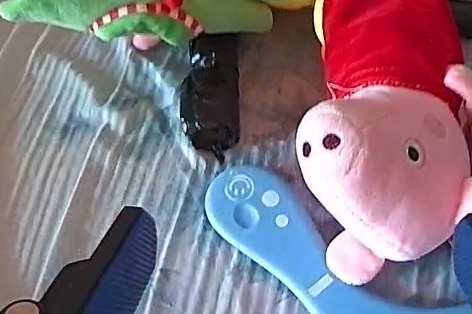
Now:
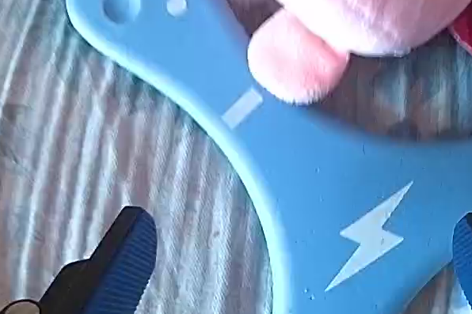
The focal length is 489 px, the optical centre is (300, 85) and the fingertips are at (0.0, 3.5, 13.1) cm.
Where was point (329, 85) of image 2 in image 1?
[372, 275]
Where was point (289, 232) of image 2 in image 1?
out of view
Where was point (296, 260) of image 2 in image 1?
out of view
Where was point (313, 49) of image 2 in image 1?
[364, 254]
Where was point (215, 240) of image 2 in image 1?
out of view
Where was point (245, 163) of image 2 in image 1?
out of view
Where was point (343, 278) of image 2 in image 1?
out of view
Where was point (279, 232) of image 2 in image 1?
out of view
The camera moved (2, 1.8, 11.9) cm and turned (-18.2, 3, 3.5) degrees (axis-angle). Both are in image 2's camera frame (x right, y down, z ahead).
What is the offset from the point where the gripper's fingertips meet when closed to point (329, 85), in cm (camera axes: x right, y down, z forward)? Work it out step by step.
Match in image 1: (372, 275)
Lens distortion: too large to triangulate
Estimated depth ≈ 14.7 cm
Right of the camera = (x − centre x) × depth ÷ focal length = (329 − 300) × 14.7 ÷ 489 = 0.9 cm
Down from the camera = (y − centre y) × depth ÷ focal length = (85 − 85) × 14.7 ÷ 489 = 0.0 cm
From the fingertips = (right, down, depth) − fingertips = (0.9, 0.0, 14.7) − (0.0, 3.5, 13.1) = (0.9, -3.5, 1.6) cm
If I closed now, would that point be between the fingertips? no
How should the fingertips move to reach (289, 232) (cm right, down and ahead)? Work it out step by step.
Match in image 1: out of view, so can't triangulate
Estimated depth ≈ 14.2 cm
Right of the camera = (x − centre x) × depth ÷ focal length = (289 − 300) × 14.2 ÷ 489 = -0.3 cm
Down from the camera = (y − centre y) × depth ÷ focal length = (232 − 85) × 14.2 ÷ 489 = 4.3 cm
From the fingertips = (right, down, depth) − fingertips = (-0.3, 4.3, 14.2) − (0.0, 3.5, 13.1) = (-0.3, 0.8, 1.1) cm
If I closed now, would that point be between the fingertips? maybe
